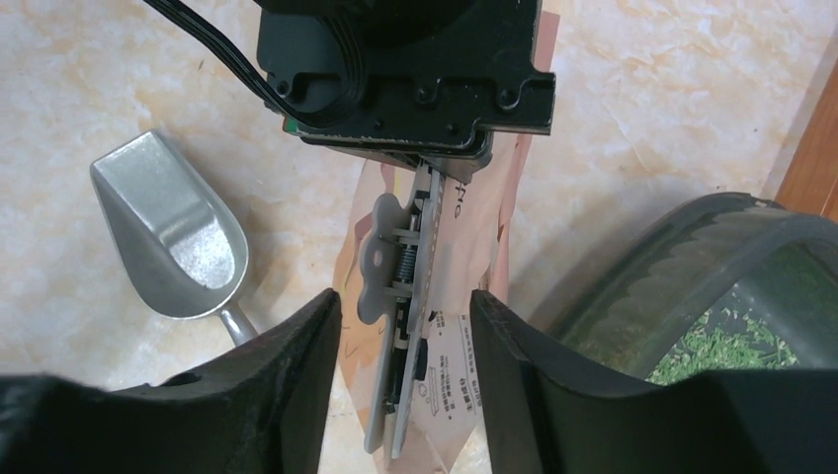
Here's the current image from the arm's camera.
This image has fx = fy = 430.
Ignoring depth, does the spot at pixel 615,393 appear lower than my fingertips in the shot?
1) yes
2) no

1) yes

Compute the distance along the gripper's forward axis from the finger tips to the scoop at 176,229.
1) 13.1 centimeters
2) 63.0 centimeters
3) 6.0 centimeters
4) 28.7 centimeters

1) 13.1 centimeters

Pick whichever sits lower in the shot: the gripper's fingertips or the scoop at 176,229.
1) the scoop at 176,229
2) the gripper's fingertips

2) the gripper's fingertips

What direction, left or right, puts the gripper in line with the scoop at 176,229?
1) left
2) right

1) left

